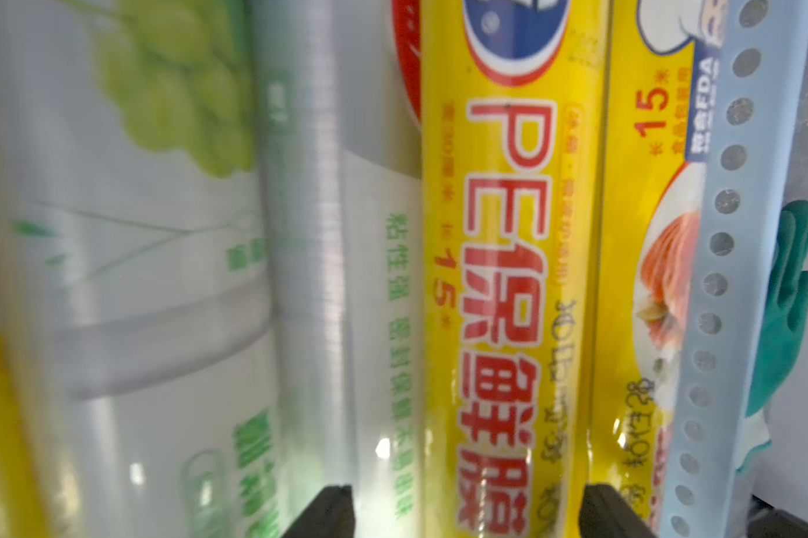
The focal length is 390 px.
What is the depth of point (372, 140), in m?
0.092
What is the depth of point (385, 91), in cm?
9.1
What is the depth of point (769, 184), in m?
0.121
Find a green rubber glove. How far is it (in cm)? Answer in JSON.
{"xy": [791, 290], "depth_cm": 32.3}
